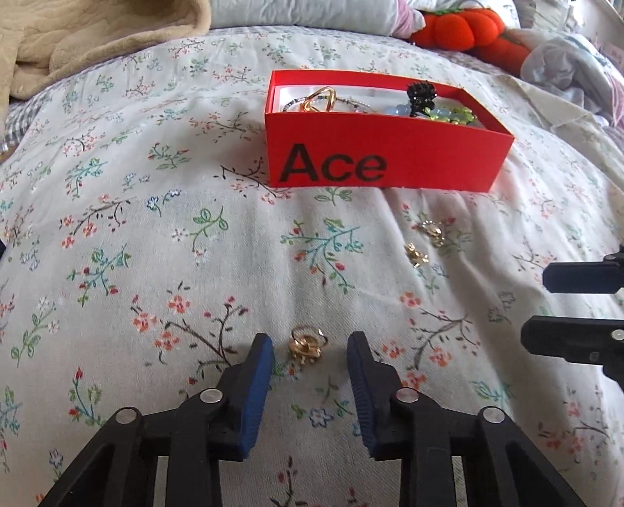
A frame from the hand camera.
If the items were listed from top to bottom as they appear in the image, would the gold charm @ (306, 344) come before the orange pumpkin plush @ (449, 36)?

No.

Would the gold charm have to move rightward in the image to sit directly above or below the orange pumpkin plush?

Yes.

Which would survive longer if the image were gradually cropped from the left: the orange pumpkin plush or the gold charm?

The orange pumpkin plush.

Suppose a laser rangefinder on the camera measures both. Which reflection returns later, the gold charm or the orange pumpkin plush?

The orange pumpkin plush.

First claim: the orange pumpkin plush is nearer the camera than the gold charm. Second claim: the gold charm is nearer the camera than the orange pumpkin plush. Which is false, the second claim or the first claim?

The first claim.

